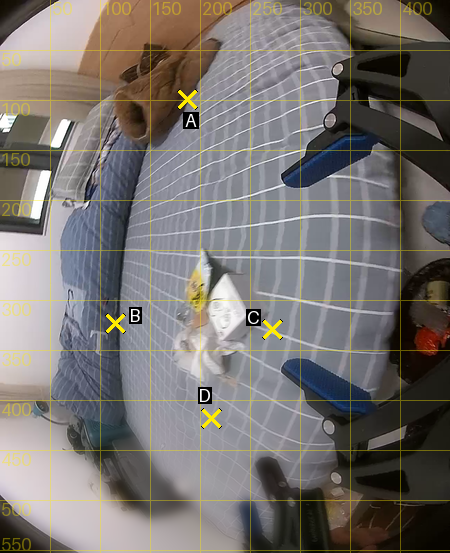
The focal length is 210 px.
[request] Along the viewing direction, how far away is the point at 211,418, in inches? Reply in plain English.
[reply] Looks like 13.4 inches.
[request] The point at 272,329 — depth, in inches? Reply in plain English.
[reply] Maybe 10.5 inches.
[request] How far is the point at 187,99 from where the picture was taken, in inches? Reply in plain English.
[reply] Looks like 21.2 inches.
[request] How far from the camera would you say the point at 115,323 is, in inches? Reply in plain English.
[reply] Somewhere near 34.5 inches.
